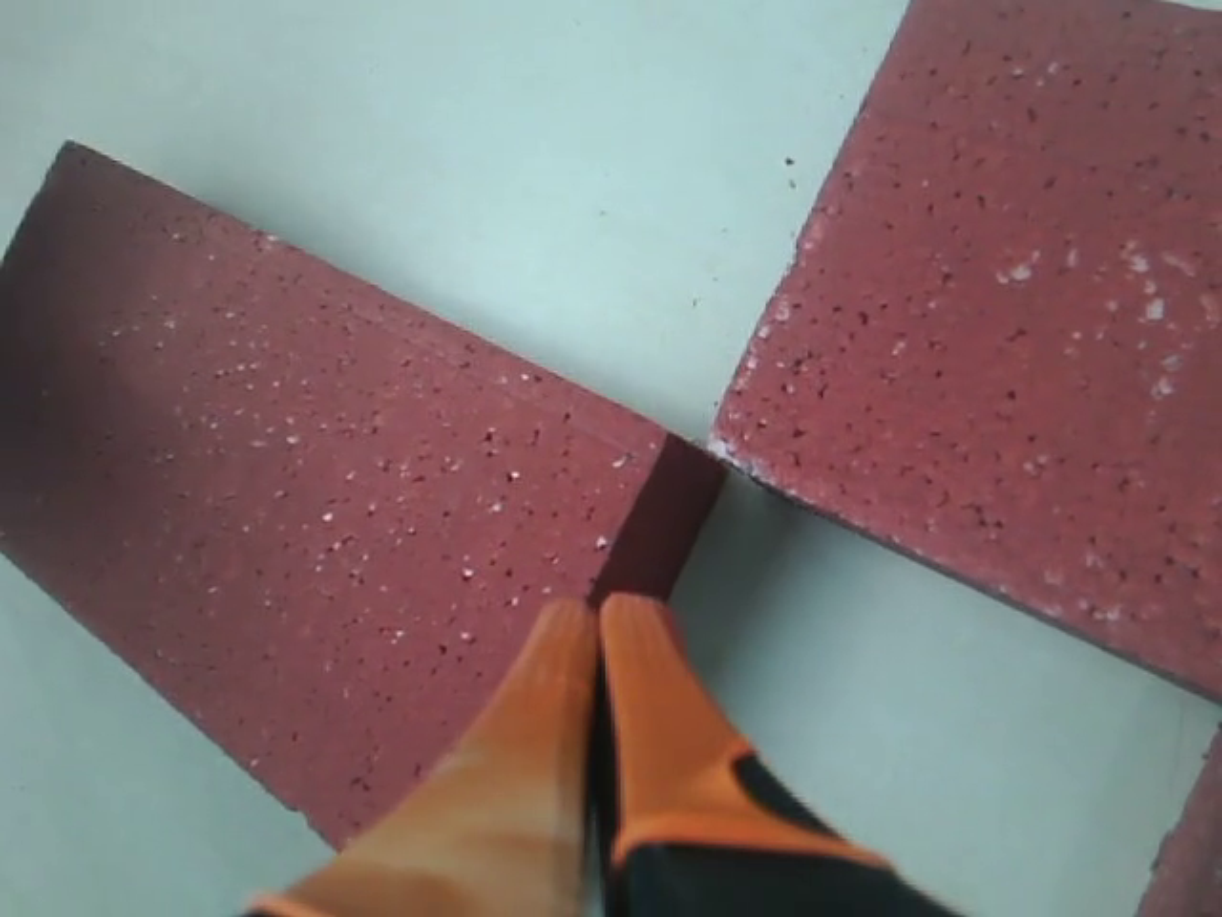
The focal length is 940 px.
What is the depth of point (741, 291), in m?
0.256
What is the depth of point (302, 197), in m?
0.328
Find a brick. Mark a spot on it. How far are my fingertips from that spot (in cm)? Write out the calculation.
Where the fingertips would meet: pixel (604, 669), depth: about 12.0 cm
Brick: pixel (312, 501), depth: about 23.5 cm
Forward = object depth - fingertip depth = 23.5 - 12.0 = 11.5 cm
Right of the fingertips: about -7.3 cm
Down from the fingertips: about -1.1 cm
Total distance = sqrt(forward^2 + right^2 + down^2) = sqrt(11.5^2 + (-7.3)^2 + (-1.1)^2) = 13.7 cm
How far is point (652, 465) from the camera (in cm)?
20.1
